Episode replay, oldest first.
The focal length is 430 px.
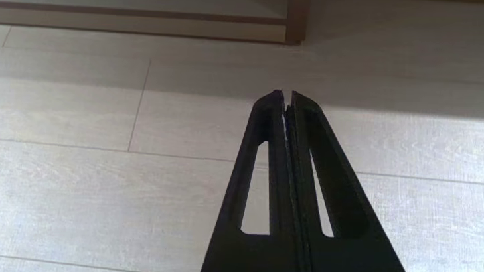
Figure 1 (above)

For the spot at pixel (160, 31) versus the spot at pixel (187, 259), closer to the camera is the spot at pixel (187, 259).
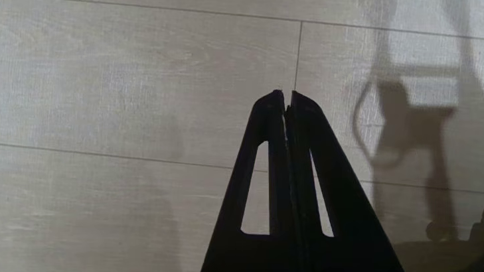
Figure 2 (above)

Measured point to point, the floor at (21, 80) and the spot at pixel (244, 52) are 29.6cm apart.
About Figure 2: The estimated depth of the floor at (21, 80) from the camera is 56.7cm.
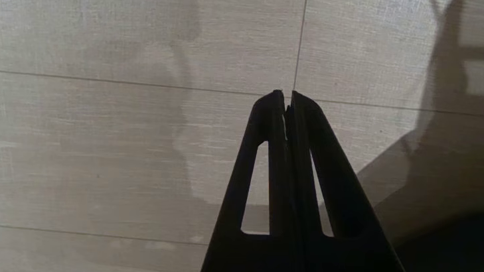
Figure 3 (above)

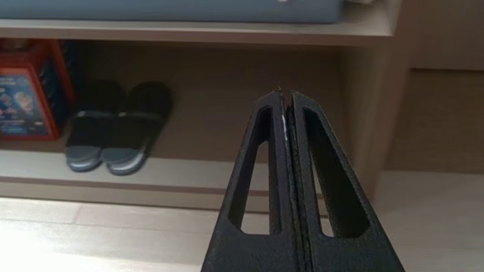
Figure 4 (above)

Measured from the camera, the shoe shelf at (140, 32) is 63.2cm away.
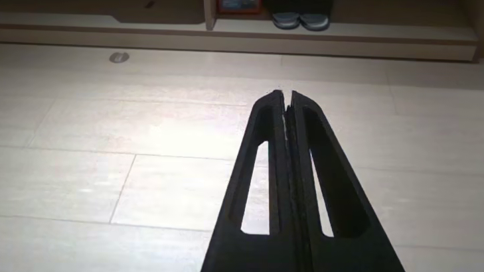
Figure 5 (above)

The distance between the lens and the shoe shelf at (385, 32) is 127.3cm.
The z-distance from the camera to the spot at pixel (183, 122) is 111.6cm.
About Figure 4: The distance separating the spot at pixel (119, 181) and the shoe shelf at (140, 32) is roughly 36.7cm.
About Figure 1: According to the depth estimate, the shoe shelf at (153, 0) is 80.4cm from the camera.
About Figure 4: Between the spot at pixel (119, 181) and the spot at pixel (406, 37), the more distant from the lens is the spot at pixel (119, 181).
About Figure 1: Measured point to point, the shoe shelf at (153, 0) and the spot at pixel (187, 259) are 47.1cm apart.
